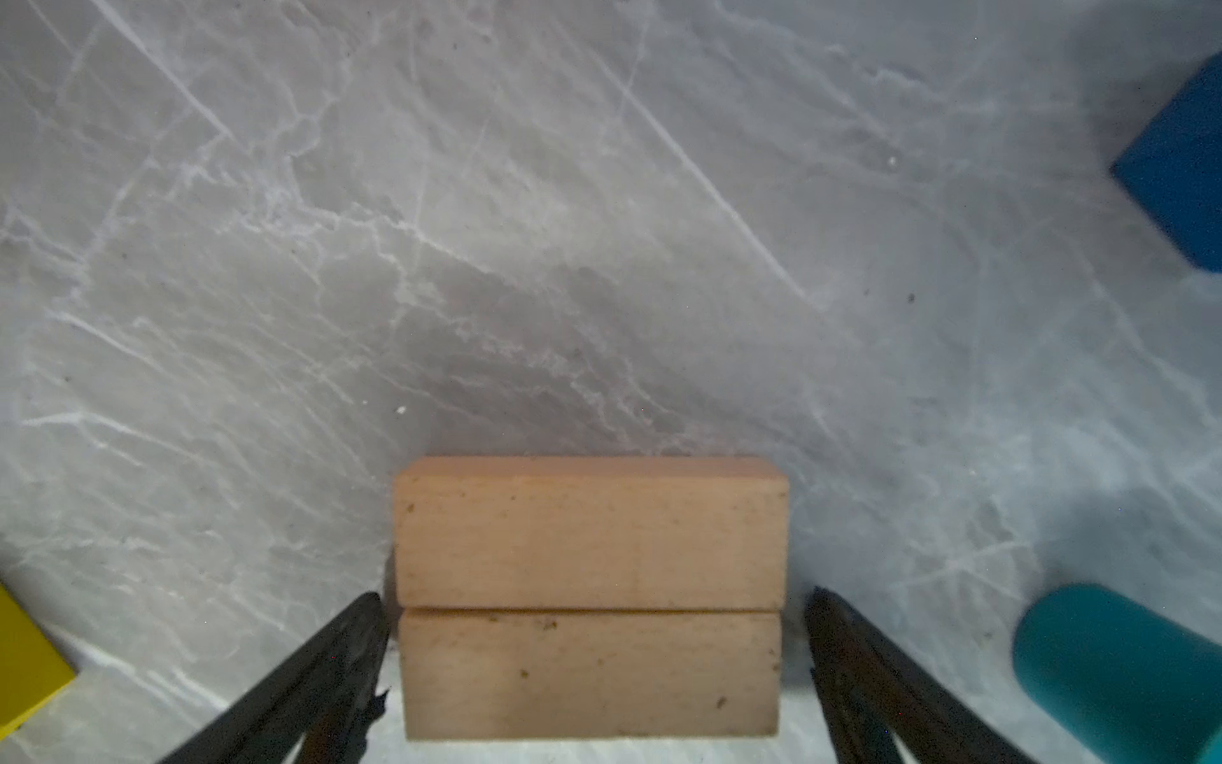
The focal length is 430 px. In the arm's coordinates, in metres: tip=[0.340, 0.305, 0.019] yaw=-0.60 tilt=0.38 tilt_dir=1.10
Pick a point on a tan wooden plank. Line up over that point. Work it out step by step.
Tan wooden plank: pixel (503, 675)
Going straight down, the gripper lands at: (592, 615)
Offset right in the picture: about -0.017 m
Offset up in the picture: about -0.005 m
Picture right, in the arm's axes = (cos(yaw), sin(yaw)) = (cos(-0.60), sin(-0.60)) = (0.825, -0.565)
Picture up, in the arm's axes = (-sin(yaw), cos(yaw)) = (0.565, 0.825)
Move = offset right * picture right + offset up * picture up = -0.017 * (0.825, -0.565) + (-0.005) * (0.565, 0.825) = (-0.017, 0.005) m
Goal = tip + move = (0.340, 0.305) + (-0.017, 0.005) = (0.323, 0.310) m
Distance to move = sqrt((-0.017)^2 + 0.005^2) = 0.018 m
Lined up before moving (within 0.02 m)? 0.018 < 0.02, so yes
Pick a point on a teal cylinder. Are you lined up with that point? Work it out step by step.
Teal cylinder: pixel (1079, 659)
Going straight down, the gripper lands at: (592, 615)
Offset right in the picture: about 0.099 m
Offset up in the picture: about -0.004 m
Picture right, in the arm's axes = (cos(yaw), sin(yaw)) = (cos(-0.60), sin(-0.60)) = (0.825, -0.565)
Picture up, in the arm's axes = (-sin(yaw), cos(yaw)) = (0.565, 0.825)
Move = offset right * picture right + offset up * picture up = 0.099 * (0.825, -0.565) + (-0.004) * (0.565, 0.825) = (0.079, -0.059) m
Goal = tip + move = (0.340, 0.305) + (0.079, -0.059) = (0.419, 0.246) m
Distance to move = sqrt(0.079^2 + (-0.059)^2) = 0.099 m
Lined up (within 0.02 m)? 0.099 >= 0.02, so no
